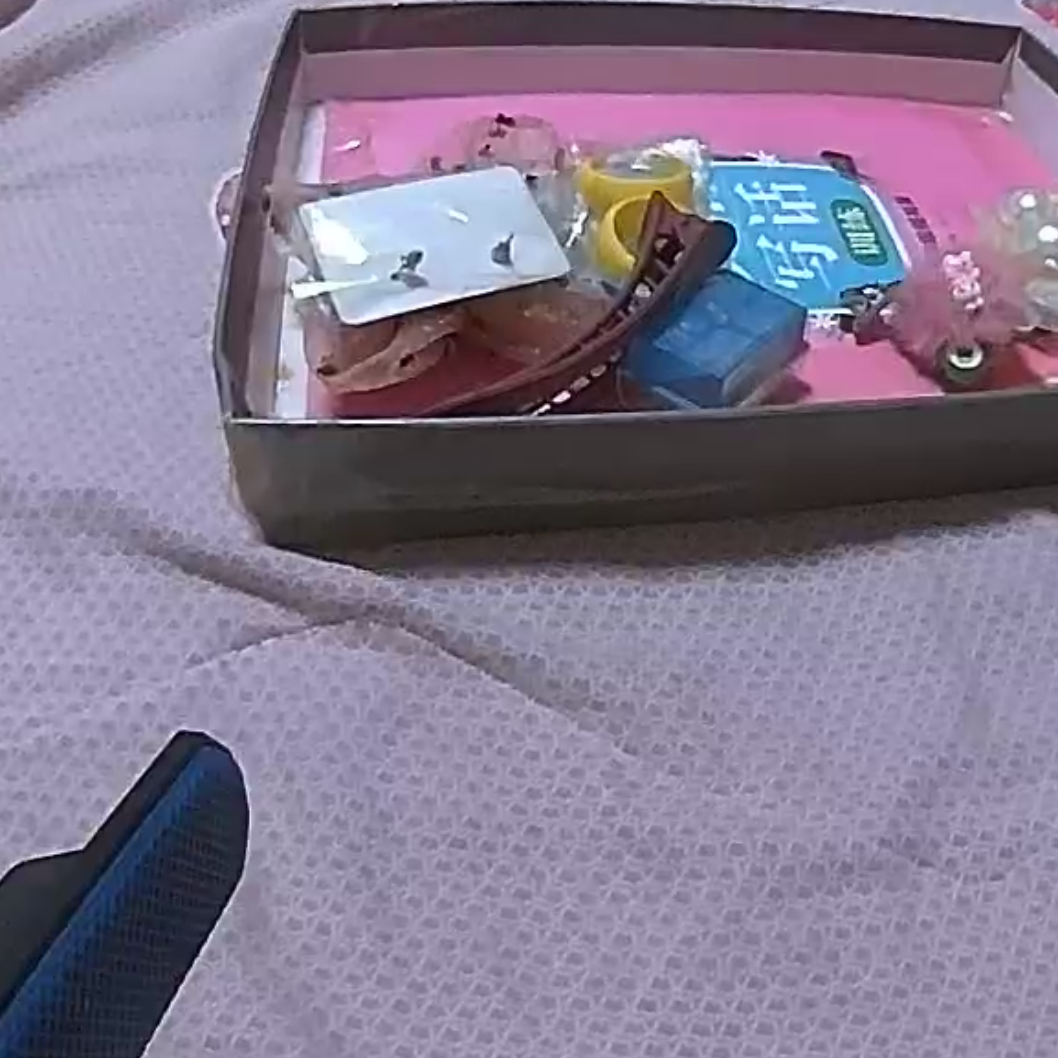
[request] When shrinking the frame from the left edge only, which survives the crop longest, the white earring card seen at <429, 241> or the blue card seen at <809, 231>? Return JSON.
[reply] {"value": "the blue card"}
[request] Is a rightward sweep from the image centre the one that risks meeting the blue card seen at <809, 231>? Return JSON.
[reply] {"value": "yes"}
